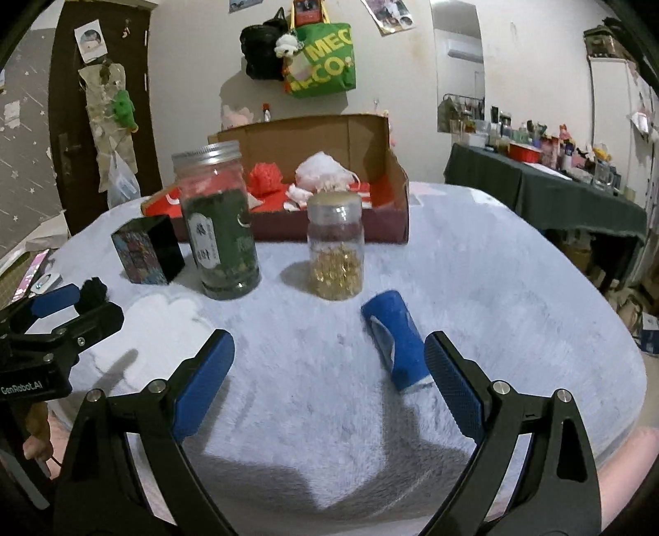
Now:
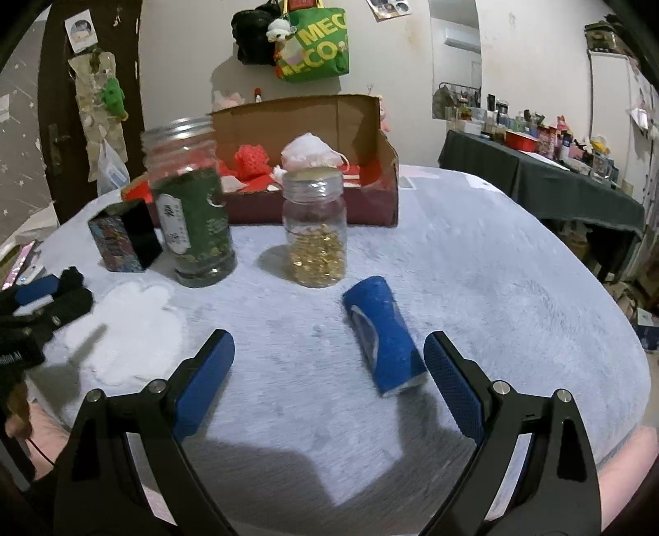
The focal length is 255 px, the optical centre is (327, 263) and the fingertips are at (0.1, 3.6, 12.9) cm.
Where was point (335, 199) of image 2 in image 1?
[354, 221]
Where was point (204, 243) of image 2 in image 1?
[233, 259]
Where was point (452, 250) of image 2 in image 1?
[457, 264]
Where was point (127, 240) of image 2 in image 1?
[152, 254]
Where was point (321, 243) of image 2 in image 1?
[341, 260]
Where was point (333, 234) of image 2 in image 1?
[352, 252]
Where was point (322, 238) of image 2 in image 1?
[341, 256]
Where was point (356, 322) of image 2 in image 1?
[374, 331]
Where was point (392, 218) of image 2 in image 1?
[403, 236]
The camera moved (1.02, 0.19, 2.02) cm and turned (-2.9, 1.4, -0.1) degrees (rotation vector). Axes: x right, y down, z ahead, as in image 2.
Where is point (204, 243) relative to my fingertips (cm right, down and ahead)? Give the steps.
Match in image 1: (233, 259)
Lens distortion: too large to triangulate
Depth by eye ~ 17.1 cm
Right of the camera ~ -9.0 cm
Down from the camera ~ -1.5 cm
From the fingertips = (right, down, depth) - fingertips = (-9.0, -1.5, 17.1) - (0.1, 3.6, 12.9) = (-9.1, -5.1, 4.2) cm
Between the fingers? no
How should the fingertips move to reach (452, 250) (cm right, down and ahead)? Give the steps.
Match in image 1: (457, 264)
Lens distortion: small
Without the rotation = (457, 264) rotated by (2.9, -1.4, 0.1) degrees = (449, 251)
Shift in x = 449 - 452 = -3 px, too small to triangulate
Depth by eye ~ 21.5 cm
Right of the camera ~ 11.5 cm
Down from the camera ~ -1.2 cm
From the fingertips = (right, down, depth) - fingertips = (11.5, -1.2, 21.5) - (0.1, 3.6, 12.9) = (11.4, -4.8, 8.6) cm
Between the fingers? no
